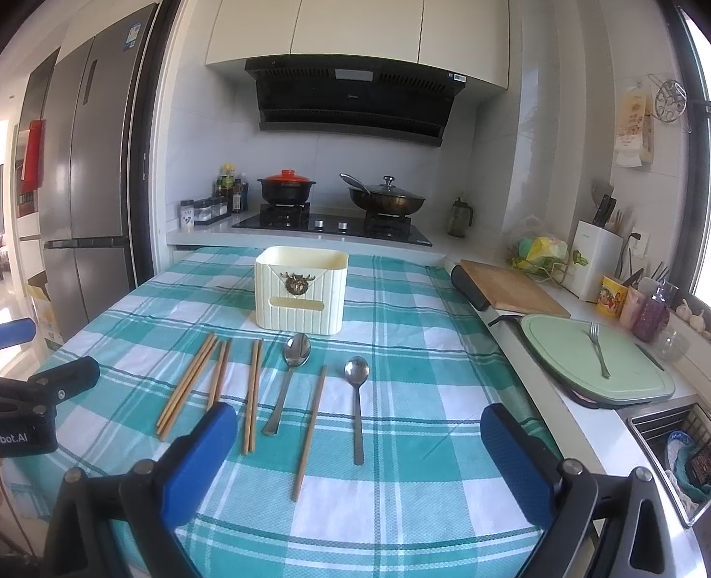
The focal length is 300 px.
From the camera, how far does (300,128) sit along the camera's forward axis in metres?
1.26

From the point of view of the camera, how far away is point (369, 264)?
942mm

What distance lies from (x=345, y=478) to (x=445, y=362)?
288 mm

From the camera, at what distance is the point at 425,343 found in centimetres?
53.5

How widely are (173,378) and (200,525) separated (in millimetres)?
239

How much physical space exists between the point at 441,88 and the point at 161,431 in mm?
1403

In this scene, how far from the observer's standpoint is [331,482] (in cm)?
25.7

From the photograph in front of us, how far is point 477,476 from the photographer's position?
26.7cm

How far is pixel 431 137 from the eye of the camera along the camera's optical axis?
4.123 ft

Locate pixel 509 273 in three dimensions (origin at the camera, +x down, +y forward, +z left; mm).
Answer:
(-56, 807, -463)

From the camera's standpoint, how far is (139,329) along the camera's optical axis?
460 millimetres

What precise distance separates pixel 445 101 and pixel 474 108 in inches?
11.51

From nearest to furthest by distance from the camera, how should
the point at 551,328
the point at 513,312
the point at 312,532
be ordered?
1. the point at 312,532
2. the point at 551,328
3. the point at 513,312

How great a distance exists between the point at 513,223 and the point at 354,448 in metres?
1.01

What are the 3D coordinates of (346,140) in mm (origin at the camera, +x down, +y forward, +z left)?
(-757, 1363, 46)

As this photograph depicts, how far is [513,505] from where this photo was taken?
0.22 metres

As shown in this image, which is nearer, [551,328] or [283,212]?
[551,328]

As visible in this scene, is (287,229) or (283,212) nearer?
(287,229)

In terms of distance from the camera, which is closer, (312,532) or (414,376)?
(312,532)

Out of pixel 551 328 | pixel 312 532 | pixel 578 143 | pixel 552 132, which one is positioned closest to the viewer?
pixel 312 532

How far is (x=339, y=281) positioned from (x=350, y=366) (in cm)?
14.9

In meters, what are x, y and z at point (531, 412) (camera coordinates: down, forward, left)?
(0.182, 0.362, -0.269)

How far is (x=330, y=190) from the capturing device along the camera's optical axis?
4.788 ft
